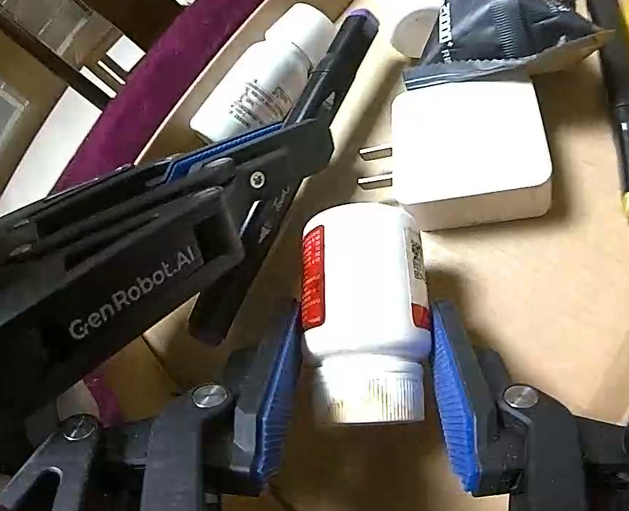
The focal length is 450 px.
depth reading for the spot at (x=372, y=488) = 0.125m
nearer the camera, the spot at (x=452, y=398) or the spot at (x=313, y=232) = The spot at (x=452, y=398)
nearest to cam (the spot at (x=341, y=8)|the spot at (x=183, y=263)) = The spot at (x=183, y=263)
the spot at (x=418, y=366) compared to the spot at (x=300, y=420), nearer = The spot at (x=418, y=366)
real distance the spot at (x=418, y=366) to the spot at (x=452, y=398) = 0.018m
